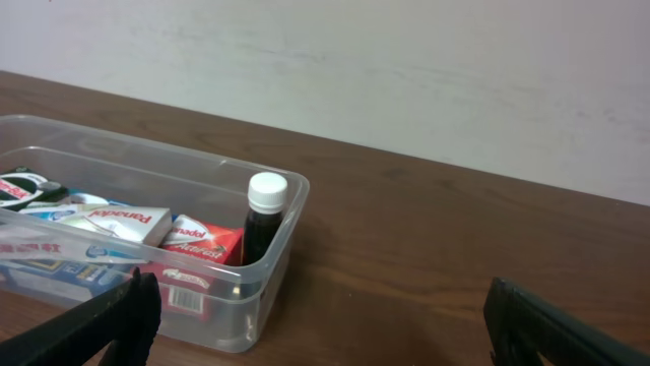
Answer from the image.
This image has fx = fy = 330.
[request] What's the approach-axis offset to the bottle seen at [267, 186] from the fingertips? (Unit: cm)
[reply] I'd say 15.4 cm.
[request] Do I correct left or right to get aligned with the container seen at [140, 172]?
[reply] I'd say left.
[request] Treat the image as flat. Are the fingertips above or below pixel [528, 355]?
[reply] In the image, the fingertips are above pixel [528, 355].
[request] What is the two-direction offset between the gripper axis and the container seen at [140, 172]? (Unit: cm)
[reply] Go 19.1 cm left and 6.2 cm down.
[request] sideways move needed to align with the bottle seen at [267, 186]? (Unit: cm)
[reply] Probably 4.2 cm left.
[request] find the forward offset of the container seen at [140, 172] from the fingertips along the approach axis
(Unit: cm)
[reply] Estimated 24.1 cm.
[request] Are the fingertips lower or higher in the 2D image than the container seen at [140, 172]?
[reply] The fingertips are lower in the 2D image.
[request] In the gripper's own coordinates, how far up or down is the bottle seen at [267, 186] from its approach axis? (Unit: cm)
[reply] The gripper should go 3.6 cm down.
